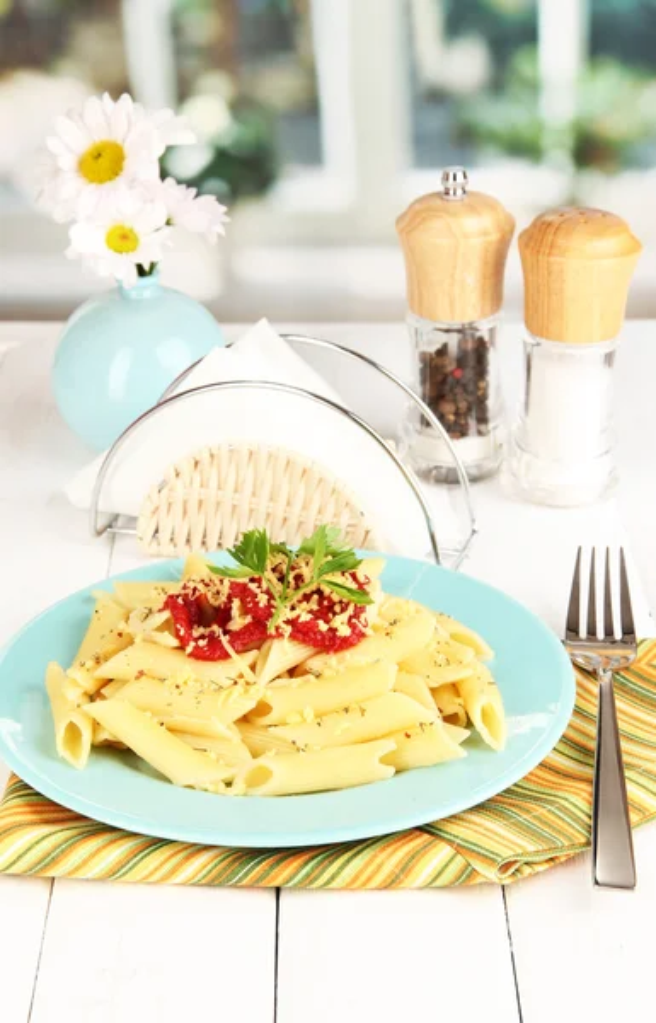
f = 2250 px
the silver fork at (607, 728) distance from the blue vase at (126, 355) (cm): 34
larger_object the napkin holder at (264, 481) or the blue vase at (126, 355): napkin holder
nearer of the blue vase at (126, 355) and the silver fork at (607, 728): silver fork
